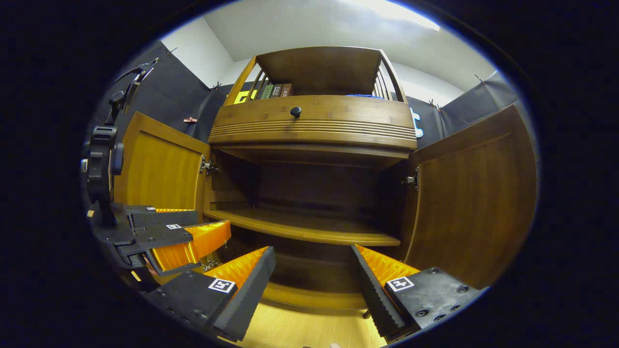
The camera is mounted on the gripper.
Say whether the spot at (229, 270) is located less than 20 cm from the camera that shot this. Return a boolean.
True
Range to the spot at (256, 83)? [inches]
Around 22.7 in.
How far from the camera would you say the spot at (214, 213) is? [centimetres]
Around 38.4 cm.
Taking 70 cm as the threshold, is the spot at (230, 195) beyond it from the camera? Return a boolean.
False
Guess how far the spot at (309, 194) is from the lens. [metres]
Around 0.696 m.
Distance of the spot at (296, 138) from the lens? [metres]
Around 0.333 m.
